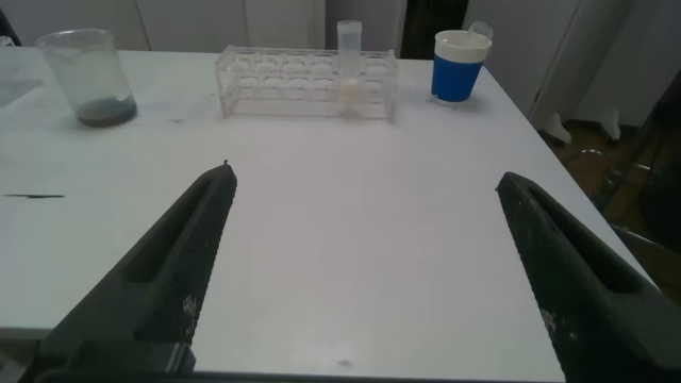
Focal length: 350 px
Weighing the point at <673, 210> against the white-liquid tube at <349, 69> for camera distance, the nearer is the white-liquid tube at <349, 69>.
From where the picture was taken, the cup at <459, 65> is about 47.9 cm away.
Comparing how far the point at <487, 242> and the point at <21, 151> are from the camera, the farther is the point at <21, 151>.
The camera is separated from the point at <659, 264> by 118.3 cm.
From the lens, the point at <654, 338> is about 6.4 cm away.
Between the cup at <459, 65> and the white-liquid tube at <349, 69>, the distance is 15.5 cm.
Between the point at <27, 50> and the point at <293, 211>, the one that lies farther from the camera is the point at <27, 50>.
